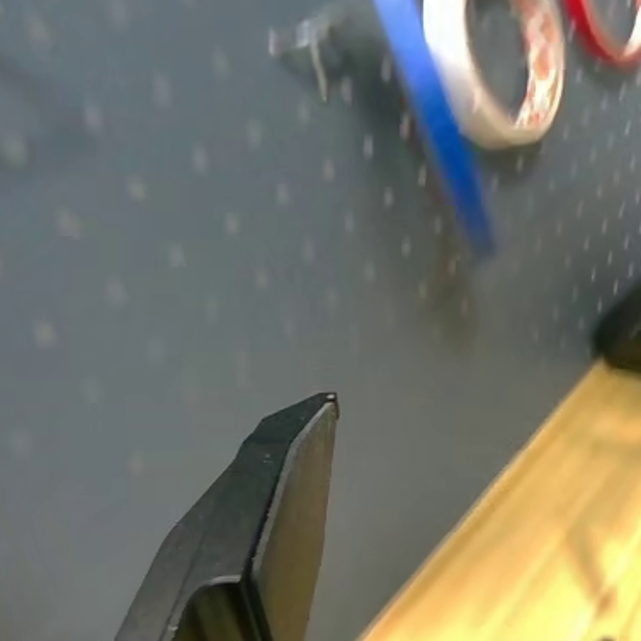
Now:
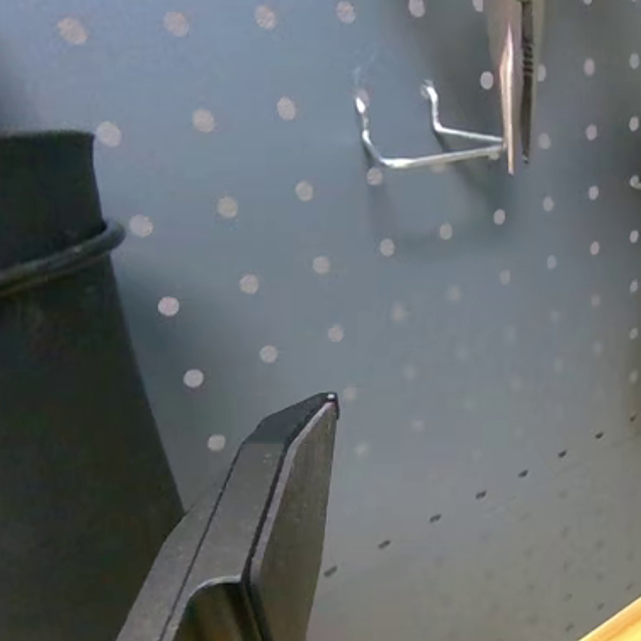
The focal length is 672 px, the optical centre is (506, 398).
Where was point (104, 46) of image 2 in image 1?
out of view
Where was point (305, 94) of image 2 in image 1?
out of view
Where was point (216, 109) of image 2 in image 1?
out of view
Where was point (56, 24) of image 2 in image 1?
out of view
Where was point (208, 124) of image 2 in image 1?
out of view
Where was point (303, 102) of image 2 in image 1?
out of view
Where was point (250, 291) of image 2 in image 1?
out of view
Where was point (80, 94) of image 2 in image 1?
out of view
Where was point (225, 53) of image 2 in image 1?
out of view
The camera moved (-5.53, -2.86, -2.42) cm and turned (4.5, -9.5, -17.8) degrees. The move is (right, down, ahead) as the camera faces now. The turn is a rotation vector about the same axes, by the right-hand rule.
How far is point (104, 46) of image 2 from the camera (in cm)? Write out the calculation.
In image 1: out of view, so can't triangulate
Estimated depth ~ 16.5 cm
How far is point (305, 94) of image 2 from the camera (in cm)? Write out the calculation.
In image 1: out of view, so can't triangulate
Estimated depth ~ 19.3 cm
